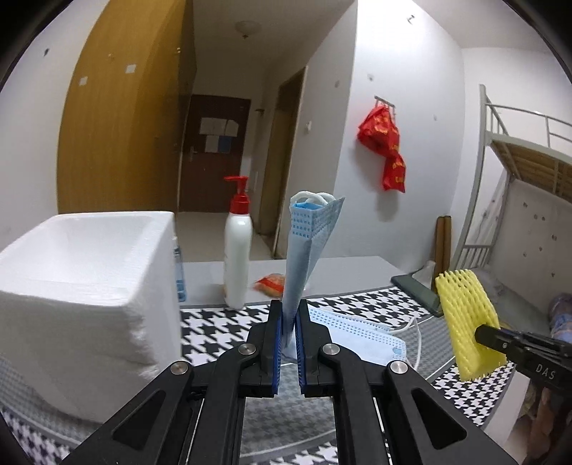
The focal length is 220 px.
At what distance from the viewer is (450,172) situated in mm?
1732

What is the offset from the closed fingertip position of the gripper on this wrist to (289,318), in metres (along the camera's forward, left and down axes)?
(-0.021, -0.001, 0.001)

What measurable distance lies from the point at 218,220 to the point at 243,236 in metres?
3.23

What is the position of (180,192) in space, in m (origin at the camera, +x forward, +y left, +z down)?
(3.372, 1.832, -0.955)

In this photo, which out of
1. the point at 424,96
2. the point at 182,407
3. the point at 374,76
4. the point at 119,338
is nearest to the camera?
the point at 182,407

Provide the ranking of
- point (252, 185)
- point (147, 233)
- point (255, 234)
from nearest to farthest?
1. point (147, 233)
2. point (255, 234)
3. point (252, 185)

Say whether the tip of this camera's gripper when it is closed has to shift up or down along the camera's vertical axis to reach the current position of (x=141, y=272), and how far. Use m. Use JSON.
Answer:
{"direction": "up", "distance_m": 0.022}

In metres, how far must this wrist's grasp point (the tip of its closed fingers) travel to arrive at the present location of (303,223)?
0.06

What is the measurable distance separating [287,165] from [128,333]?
220.7 centimetres

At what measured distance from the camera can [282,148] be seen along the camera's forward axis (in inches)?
102.49

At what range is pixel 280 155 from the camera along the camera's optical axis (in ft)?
8.66

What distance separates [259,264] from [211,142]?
3.49 meters

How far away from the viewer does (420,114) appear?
4.398 feet

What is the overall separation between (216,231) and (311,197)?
294.0 cm

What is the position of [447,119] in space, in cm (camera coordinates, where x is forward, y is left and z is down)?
(146.2, -158.6, -127.9)

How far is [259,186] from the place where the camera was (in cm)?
299.8

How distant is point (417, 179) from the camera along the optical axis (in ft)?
5.19

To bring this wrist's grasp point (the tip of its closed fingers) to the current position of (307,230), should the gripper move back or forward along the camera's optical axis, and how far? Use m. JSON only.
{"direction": "back", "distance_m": 0.043}

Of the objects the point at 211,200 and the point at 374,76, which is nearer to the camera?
the point at 374,76

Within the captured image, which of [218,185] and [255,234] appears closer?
[255,234]

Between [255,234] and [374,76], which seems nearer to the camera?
[374,76]

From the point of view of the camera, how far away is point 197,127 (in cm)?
303.5

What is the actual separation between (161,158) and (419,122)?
2.42m

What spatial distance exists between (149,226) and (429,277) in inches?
92.16

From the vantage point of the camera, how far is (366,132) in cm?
116.7

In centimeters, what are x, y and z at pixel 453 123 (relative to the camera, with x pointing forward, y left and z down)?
(150.2, -170.2, -129.2)

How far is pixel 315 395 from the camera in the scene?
0.07 m
